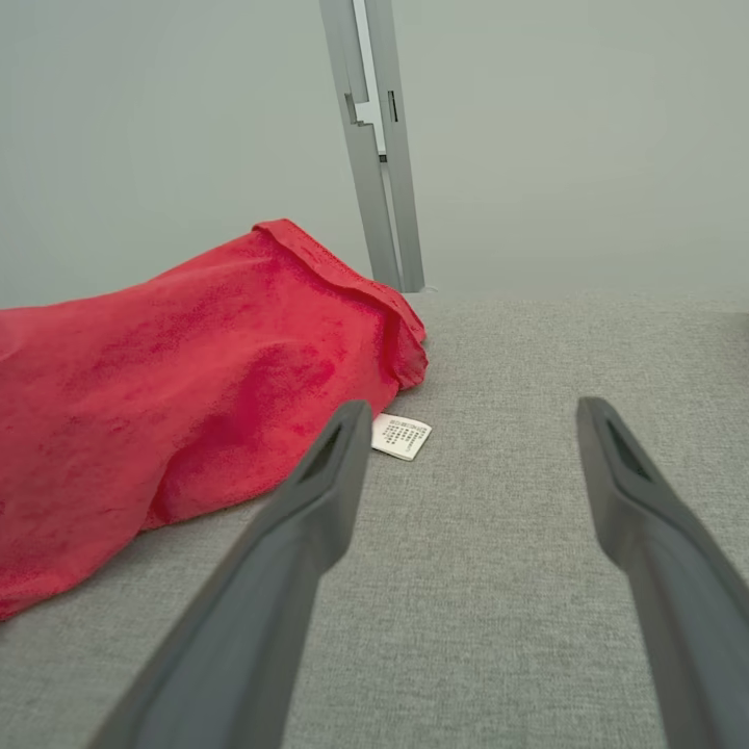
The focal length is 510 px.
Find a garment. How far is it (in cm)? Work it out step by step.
Location: (122, 406)
Edge pixels: (15, 308), (134, 536)
Size in the image = sqrt((134 - 15)^2 + (536 - 308)^2) = 257 px
Physical size: about 10.9 cm
Depth = focal length * physical size / size in the image = 510 * 10.9 / 257 = 21.6 cm
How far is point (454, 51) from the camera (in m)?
0.600
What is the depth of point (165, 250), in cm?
78.2
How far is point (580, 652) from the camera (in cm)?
17.6
